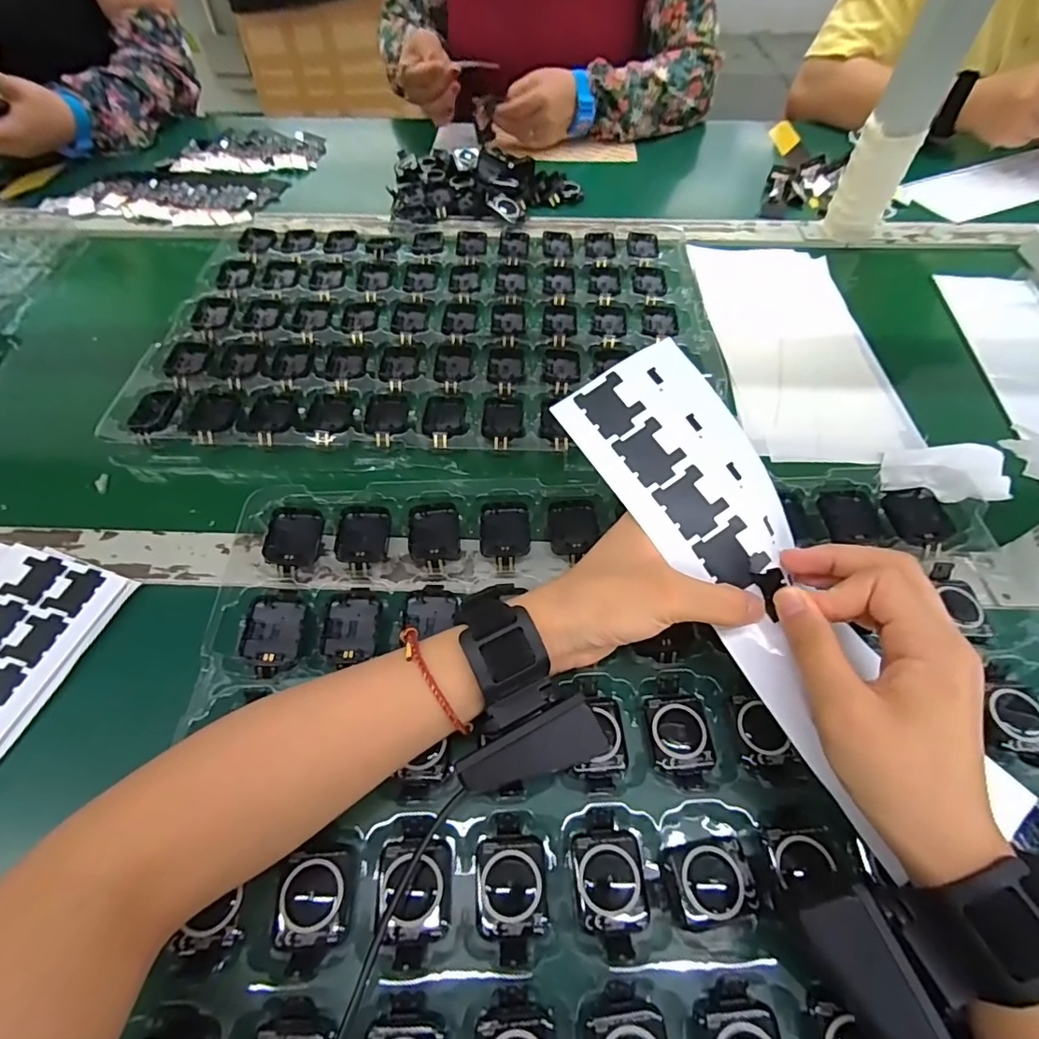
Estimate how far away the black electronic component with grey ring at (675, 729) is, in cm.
28.5
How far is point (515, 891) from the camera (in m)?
0.242
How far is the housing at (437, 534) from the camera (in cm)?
34.6
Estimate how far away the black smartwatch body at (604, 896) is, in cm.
24.6
